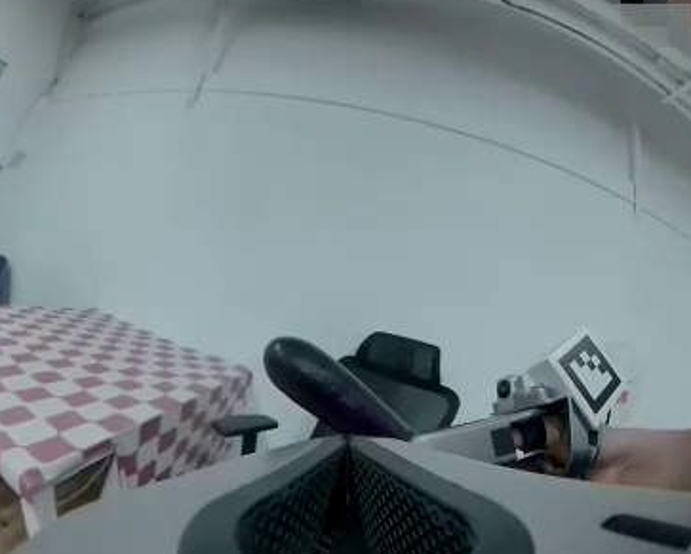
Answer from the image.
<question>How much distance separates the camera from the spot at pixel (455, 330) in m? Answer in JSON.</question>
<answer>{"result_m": 1.21}</answer>
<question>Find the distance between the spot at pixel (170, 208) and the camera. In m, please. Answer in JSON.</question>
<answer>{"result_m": 1.36}</answer>
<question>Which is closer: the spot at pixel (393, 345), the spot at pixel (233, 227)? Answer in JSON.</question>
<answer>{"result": "spot at pixel (393, 345)"}</answer>
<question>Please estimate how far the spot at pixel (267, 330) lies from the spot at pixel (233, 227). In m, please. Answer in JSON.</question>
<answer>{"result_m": 0.52}</answer>
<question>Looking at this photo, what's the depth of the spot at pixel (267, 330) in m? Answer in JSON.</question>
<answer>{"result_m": 1.26}</answer>
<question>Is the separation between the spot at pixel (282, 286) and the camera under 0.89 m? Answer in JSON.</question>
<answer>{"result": false}</answer>
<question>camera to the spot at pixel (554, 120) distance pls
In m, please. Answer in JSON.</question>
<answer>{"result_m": 1.29}</answer>
